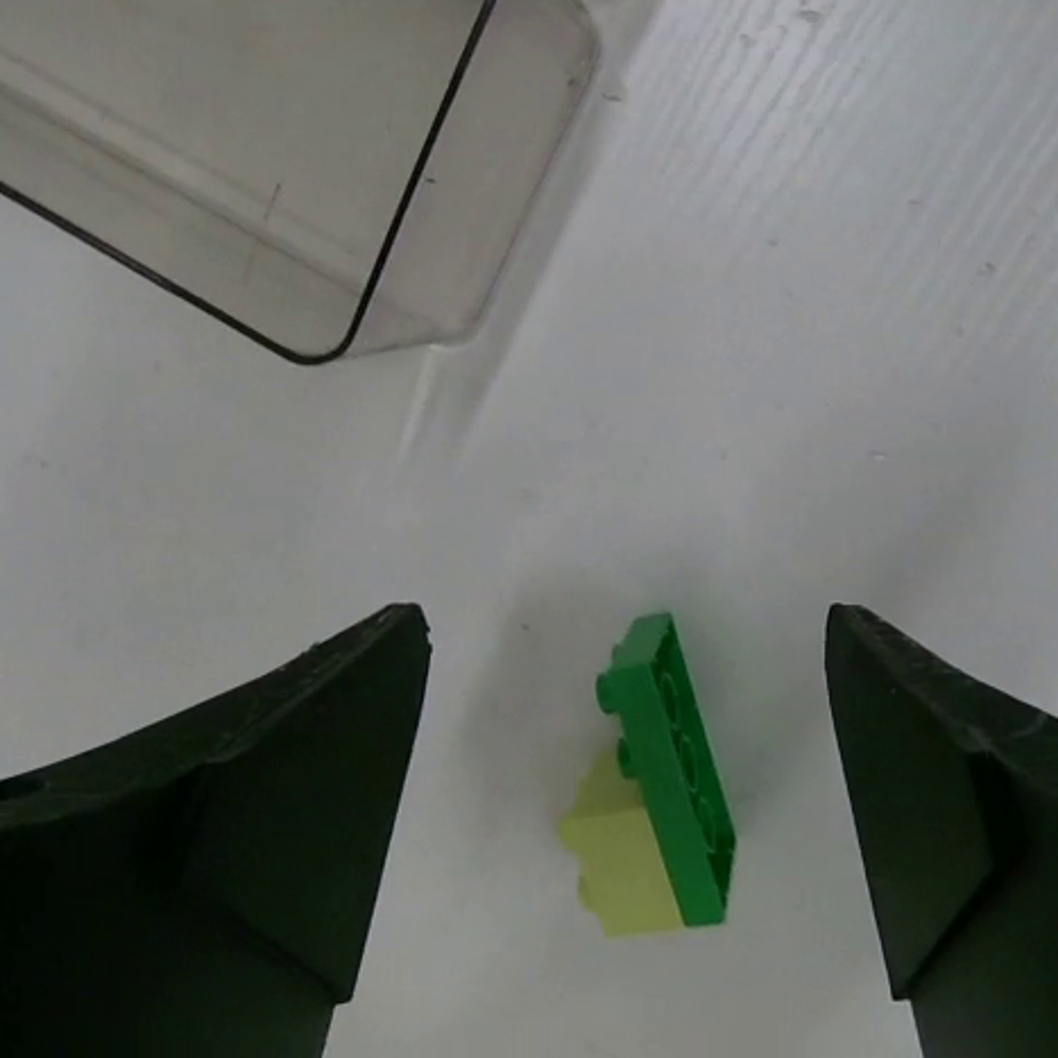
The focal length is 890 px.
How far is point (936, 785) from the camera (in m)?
0.094
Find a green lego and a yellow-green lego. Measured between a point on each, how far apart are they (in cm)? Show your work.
Green lego: at (644, 685), depth ≈ 18.5 cm
Yellow-green lego: at (626, 886), depth ≈ 19.5 cm
Gap in the image plane ≈ 4.7 cm
Depth gap = 19.5 - 18.5 = 1.0 cm
Total distance = √(gap in the image plane² + depth gap²) = √(4.7² + 1.0²) = 4.8 cm
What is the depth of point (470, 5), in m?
0.183
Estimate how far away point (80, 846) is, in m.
0.063
